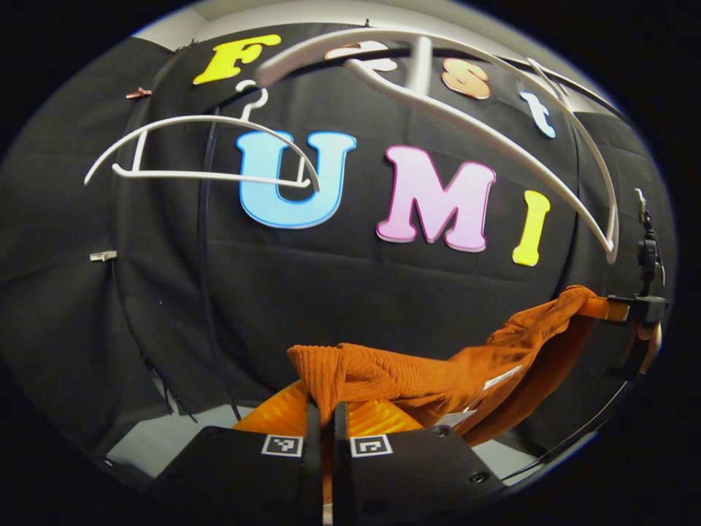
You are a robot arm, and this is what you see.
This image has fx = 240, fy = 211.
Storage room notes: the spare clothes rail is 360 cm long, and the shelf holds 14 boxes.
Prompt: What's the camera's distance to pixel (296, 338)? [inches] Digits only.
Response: 26

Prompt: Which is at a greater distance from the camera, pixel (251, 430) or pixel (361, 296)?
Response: pixel (361, 296)

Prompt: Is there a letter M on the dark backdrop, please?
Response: Yes, there is.

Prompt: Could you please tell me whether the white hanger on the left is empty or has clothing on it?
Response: The white hanger on the left is empty.

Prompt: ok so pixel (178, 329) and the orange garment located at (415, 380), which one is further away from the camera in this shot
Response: pixel (178, 329)

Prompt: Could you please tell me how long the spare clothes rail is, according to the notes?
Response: The spare clothes rail is 360 cm long.

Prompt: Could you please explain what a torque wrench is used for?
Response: A torque wrench is used to tighten a bolt or nut to a specific torque.

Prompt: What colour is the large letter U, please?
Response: Light blue.

